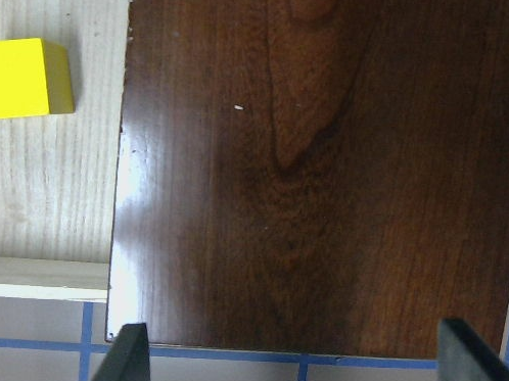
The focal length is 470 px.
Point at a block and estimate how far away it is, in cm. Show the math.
Pixel: (18, 77)
Opposite edges: (16, 39), (23, 117)
Apparent span = √((23 − 16)² + (117 − 39)²) = 78 px
Actual span ≈ 4.9 cm
Depth = focal length × actual span / apparent span = 470 × 4.9 / 78 = 29.5 cm
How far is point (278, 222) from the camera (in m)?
0.288
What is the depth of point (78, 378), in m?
0.514
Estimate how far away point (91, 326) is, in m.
0.506
